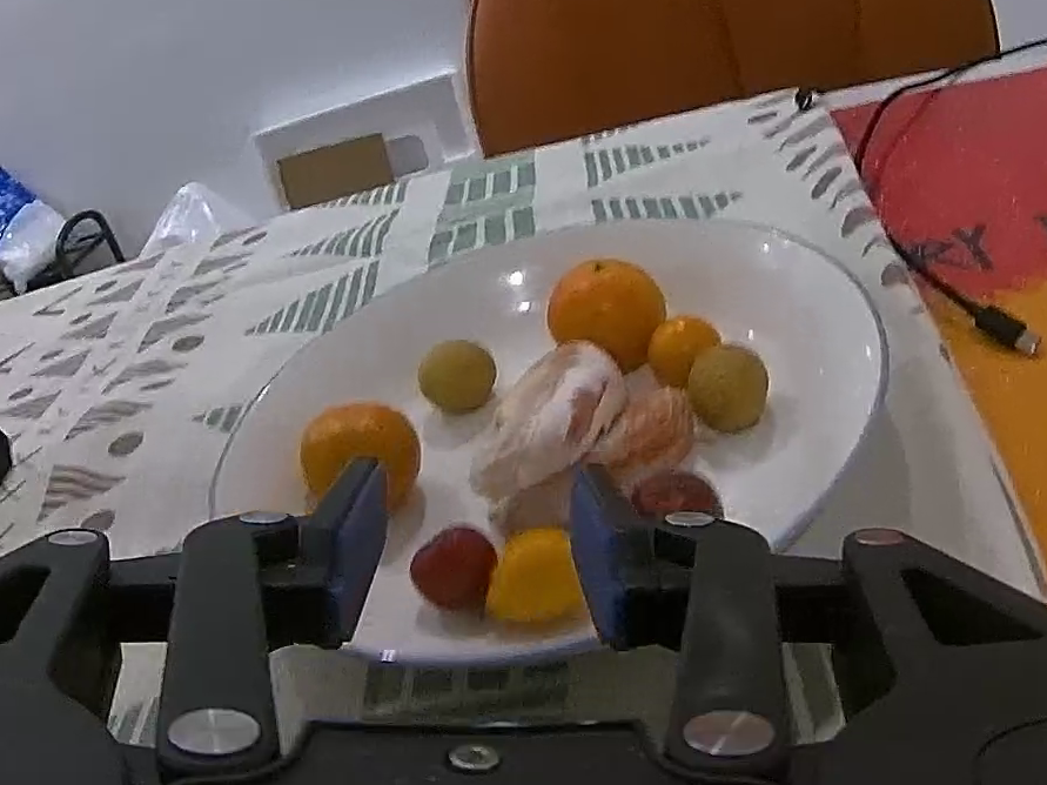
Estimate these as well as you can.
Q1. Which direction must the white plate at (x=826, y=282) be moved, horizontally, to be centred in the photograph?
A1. left

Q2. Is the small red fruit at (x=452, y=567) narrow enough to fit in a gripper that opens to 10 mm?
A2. no

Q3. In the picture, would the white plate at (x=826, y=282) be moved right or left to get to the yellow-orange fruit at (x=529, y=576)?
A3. left

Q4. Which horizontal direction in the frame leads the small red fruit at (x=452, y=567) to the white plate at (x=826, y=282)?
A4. right

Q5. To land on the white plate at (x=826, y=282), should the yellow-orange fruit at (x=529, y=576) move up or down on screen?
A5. up

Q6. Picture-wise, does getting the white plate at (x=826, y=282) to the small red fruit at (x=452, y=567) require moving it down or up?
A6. down

